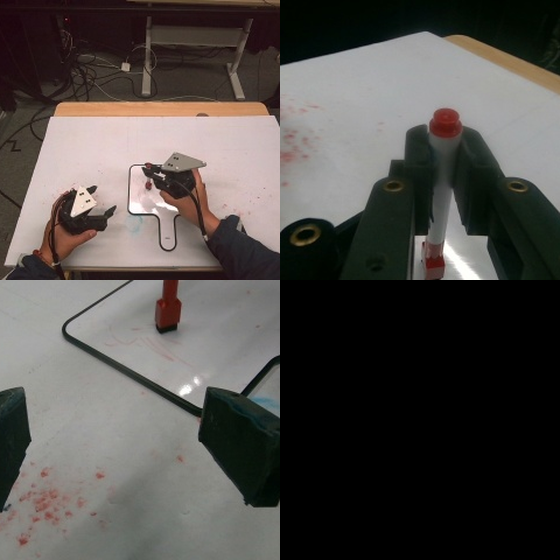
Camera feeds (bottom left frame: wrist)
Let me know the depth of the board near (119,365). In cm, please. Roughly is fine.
Around 19 centimetres
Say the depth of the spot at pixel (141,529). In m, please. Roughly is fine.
Around 0.12 metres
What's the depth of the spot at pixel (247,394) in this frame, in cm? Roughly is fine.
Around 17 centimetres
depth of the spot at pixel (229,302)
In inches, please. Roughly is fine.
Around 9 inches
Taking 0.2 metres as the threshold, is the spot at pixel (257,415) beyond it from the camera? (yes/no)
No
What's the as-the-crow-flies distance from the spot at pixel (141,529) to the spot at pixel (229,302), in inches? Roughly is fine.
Around 8 inches
